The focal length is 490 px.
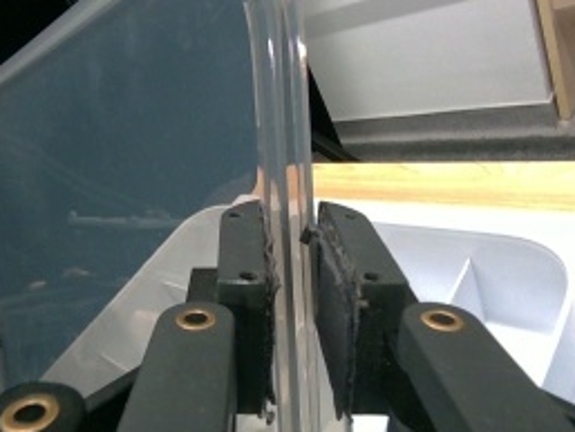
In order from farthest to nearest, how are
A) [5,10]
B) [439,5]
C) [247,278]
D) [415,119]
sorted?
[415,119] > [439,5] > [5,10] > [247,278]

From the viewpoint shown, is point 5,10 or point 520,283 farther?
point 5,10

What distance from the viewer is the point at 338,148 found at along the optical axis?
1537mm

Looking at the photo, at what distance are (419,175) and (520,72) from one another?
1062 mm

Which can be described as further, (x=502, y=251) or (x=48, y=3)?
(x=48, y=3)

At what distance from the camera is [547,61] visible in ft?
4.340

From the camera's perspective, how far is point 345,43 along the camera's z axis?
156.6 cm

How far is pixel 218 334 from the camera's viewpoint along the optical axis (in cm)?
6.7

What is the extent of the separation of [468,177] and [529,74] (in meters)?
1.076

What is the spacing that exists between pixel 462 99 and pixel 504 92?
123 mm

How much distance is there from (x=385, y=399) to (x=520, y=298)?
0.241 meters

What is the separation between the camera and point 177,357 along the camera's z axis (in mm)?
61

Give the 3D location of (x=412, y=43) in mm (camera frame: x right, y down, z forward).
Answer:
(366, -509, 1462)

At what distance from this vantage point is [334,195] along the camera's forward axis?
1.784 ft

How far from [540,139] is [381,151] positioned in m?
0.479

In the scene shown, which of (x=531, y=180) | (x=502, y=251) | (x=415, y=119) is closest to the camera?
(x=502, y=251)

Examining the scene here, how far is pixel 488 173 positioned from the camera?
1.512ft

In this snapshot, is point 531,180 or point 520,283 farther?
point 531,180

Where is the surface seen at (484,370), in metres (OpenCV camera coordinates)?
(0.024, 0.019, 0.063)

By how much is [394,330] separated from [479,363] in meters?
0.018

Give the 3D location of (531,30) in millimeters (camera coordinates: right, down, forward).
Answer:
(615, -472, 1279)

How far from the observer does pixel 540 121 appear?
4.687ft

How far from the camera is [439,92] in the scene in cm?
154.3
